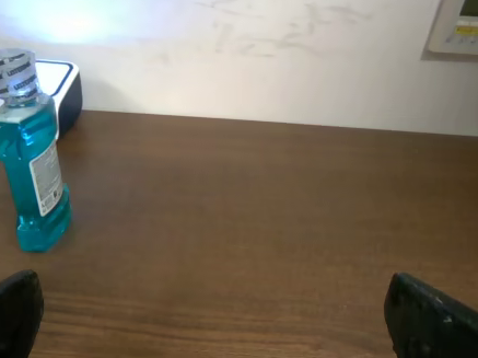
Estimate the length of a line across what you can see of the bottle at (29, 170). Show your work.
Actual span ≈ 17.8 cm
Endpoints: (10, 49), (43, 251)
Span in the image = sqrt((43 - 10)^2 + (251 - 49)^2) = 205 px
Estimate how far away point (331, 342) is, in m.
0.268
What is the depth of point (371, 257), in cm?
35.1
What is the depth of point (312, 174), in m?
0.486
